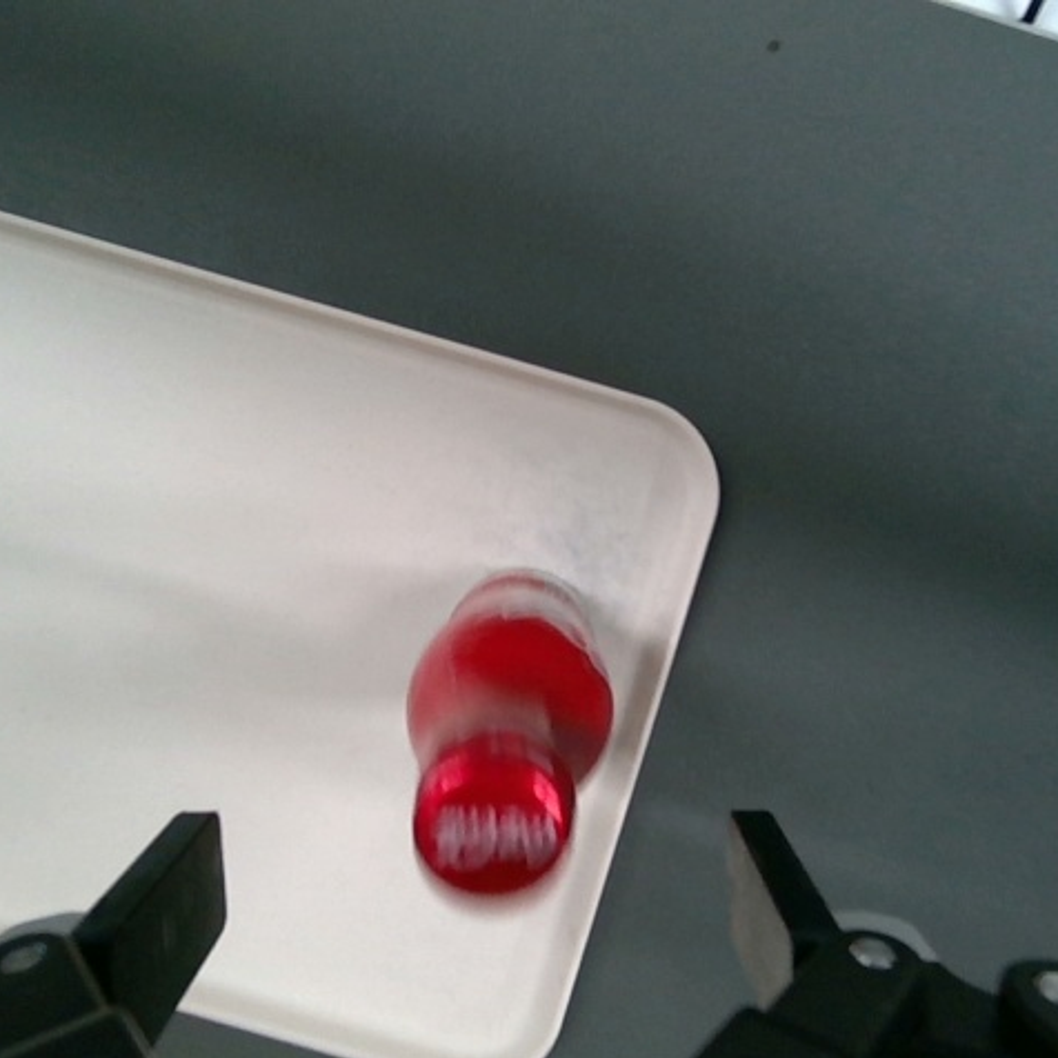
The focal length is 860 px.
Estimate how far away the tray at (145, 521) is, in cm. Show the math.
True size ≈ 24.2 cm
Edges: (94, 897), (269, 293)
Size in the image = √((269 - 94)² + (897 - 293)²) = 629 px
Depth = focal length × true size / size in the image = 860 × 24.2 / 629 = 33.1 cm
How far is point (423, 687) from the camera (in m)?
0.233
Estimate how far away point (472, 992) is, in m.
0.331
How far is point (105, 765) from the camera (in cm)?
32.8
